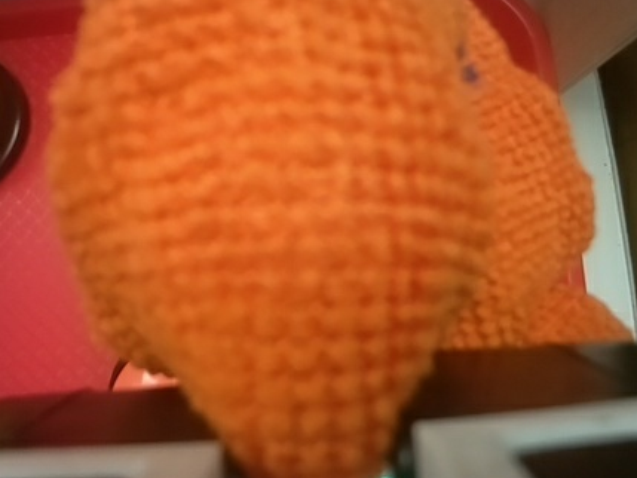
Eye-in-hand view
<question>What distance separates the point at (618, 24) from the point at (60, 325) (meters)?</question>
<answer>The distance is about 0.335 m.</answer>
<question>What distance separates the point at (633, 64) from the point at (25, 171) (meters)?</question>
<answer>The distance is about 0.365 m.</answer>
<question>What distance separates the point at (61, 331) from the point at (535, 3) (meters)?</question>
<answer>The distance is about 0.338 m.</answer>
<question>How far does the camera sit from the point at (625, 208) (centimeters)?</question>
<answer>29.5 cm, roughly.</answer>
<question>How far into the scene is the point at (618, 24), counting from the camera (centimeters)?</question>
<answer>About 23.8 cm from the camera.</answer>
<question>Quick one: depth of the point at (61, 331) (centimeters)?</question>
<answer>Looks like 26.5 cm.</answer>
